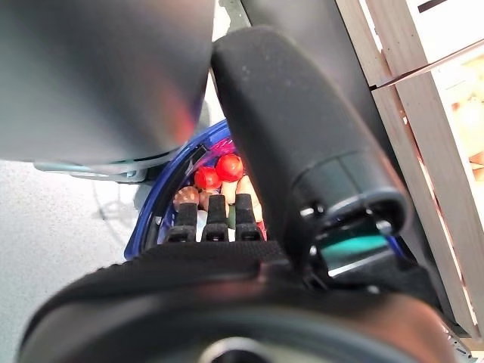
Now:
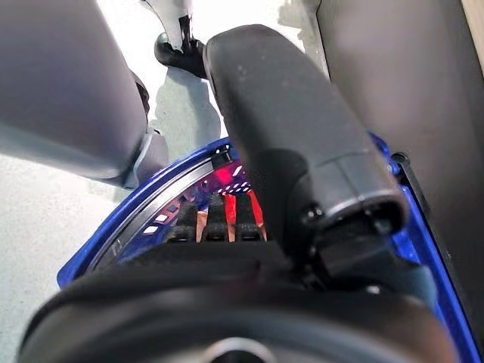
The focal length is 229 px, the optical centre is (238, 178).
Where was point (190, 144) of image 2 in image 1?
hidden
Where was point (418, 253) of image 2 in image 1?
hidden
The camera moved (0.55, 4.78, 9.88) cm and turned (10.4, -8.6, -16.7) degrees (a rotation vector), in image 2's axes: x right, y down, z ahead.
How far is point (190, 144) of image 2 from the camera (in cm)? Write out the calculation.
Match in image 1: hidden, so can't triangulate
Estimated depth ≈ 53.2 cm
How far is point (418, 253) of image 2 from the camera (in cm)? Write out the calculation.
Match in image 1: hidden, so can't triangulate
Estimated depth ≈ 22.7 cm
